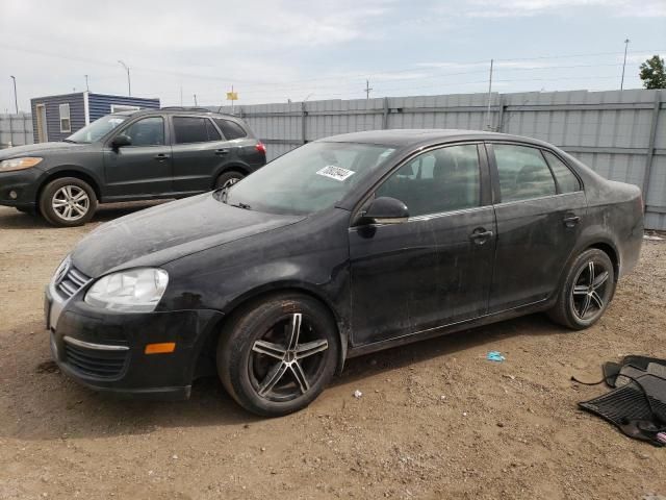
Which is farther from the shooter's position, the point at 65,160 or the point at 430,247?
the point at 65,160

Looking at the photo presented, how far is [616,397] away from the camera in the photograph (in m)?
3.53

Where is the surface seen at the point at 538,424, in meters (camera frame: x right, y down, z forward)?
(1.20, 1.02, 3.27)

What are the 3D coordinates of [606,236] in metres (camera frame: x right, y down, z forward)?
(2.26, -0.11, 4.62)

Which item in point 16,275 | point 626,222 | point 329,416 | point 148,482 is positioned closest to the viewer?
point 148,482

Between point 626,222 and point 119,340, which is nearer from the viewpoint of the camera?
point 119,340

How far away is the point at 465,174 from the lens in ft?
12.9

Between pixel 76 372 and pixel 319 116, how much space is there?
12.0 metres

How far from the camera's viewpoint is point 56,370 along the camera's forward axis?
370 centimetres

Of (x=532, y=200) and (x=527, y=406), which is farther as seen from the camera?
(x=532, y=200)

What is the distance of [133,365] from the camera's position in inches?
113

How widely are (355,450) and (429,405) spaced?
0.69 m

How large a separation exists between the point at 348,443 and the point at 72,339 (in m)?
1.58

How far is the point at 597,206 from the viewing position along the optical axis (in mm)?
4566

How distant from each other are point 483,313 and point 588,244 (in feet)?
3.98

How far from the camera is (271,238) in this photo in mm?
3174

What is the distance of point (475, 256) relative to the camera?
12.5 ft

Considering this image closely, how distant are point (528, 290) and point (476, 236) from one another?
2.45 feet

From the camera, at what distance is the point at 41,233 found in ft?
26.3

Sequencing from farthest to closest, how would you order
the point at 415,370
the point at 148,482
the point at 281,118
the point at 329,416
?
the point at 281,118
the point at 415,370
the point at 329,416
the point at 148,482

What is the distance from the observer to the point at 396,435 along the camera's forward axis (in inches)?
122

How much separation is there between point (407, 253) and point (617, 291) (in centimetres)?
340

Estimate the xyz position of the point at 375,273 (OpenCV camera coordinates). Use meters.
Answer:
(0.26, 0.14, 3.40)
